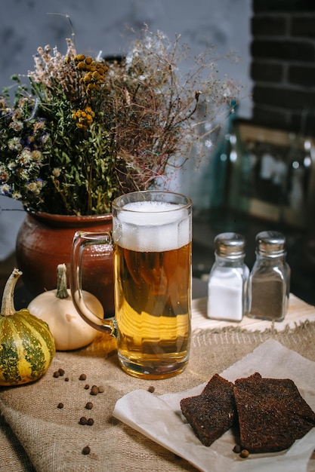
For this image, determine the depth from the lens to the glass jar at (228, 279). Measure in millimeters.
1000 mm
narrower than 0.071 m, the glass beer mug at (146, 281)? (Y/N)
N
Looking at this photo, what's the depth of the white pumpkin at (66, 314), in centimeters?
93.9 cm
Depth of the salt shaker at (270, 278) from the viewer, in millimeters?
1000 mm
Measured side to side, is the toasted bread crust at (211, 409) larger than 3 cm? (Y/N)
Y
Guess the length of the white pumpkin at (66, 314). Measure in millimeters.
88 mm
